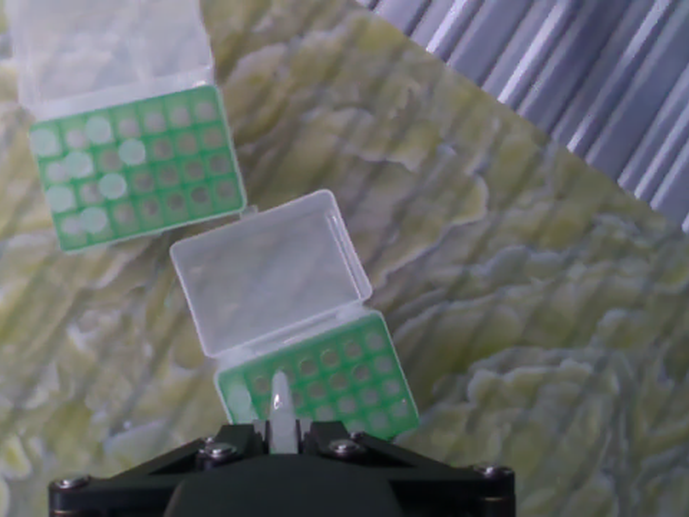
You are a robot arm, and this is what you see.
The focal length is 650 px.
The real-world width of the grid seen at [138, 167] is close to 0.083 m.
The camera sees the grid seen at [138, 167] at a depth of 0.416 m.
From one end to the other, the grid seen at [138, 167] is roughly 0.120 m.
